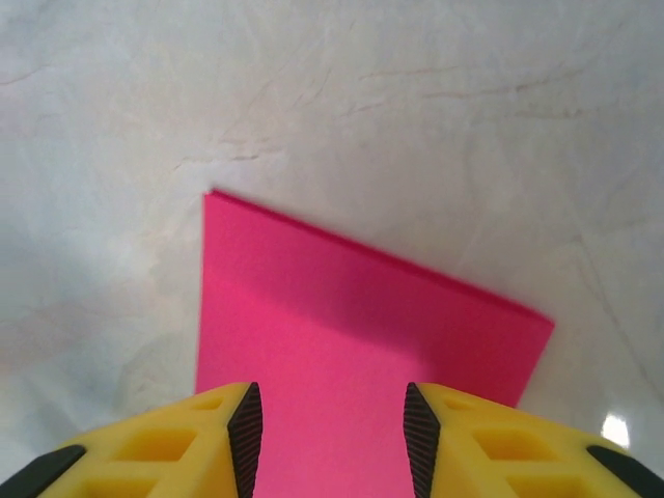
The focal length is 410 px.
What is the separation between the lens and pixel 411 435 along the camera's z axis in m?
0.09

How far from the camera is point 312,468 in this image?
0.13 meters

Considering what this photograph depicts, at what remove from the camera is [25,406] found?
22.1cm

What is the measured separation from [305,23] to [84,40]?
80 mm

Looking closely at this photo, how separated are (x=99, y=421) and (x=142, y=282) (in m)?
0.09

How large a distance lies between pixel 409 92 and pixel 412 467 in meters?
0.08

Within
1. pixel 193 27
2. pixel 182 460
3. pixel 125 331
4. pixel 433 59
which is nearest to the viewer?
pixel 182 460

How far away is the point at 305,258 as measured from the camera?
10.9cm

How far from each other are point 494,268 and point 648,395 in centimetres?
3.9

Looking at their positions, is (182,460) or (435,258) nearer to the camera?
(182,460)

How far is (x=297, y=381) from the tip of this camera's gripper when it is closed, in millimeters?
31

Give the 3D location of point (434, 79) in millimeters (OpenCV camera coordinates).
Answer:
(22, -35, 83)

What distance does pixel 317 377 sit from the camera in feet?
0.39

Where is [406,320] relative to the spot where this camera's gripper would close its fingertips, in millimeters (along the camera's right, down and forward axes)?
(18, -18, 7)

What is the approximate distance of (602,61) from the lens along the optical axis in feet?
0.23

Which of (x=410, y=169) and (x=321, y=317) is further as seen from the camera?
(x=321, y=317)

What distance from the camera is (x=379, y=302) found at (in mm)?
102

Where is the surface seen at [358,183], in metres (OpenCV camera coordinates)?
(0.007, -0.016, 0.097)

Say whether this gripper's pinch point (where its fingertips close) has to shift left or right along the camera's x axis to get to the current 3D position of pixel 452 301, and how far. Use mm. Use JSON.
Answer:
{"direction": "right", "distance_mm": 27}

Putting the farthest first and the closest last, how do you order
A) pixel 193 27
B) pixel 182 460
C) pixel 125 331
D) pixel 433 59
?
pixel 125 331
pixel 193 27
pixel 433 59
pixel 182 460

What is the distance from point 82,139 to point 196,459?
12.4 centimetres

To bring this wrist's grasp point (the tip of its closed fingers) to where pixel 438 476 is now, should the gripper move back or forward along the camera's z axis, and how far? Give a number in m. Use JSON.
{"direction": "back", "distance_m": 0.025}

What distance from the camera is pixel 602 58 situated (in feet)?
0.23

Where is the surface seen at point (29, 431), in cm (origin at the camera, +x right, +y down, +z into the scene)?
(-16.7, 10.2, 22.7)

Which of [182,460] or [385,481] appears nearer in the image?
[182,460]

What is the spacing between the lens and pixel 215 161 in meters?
0.12

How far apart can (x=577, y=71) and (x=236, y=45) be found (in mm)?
77
